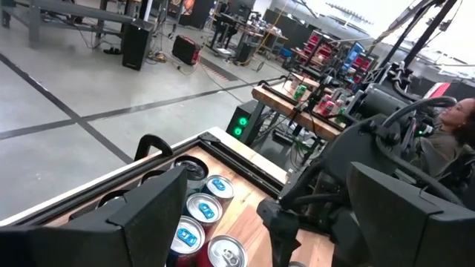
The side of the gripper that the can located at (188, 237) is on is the left.
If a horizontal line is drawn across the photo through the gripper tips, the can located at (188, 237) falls below it.
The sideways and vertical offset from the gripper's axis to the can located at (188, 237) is 71 mm to the left and 158 mm down.
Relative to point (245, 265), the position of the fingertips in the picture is higher.
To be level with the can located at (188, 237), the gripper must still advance 131 mm.
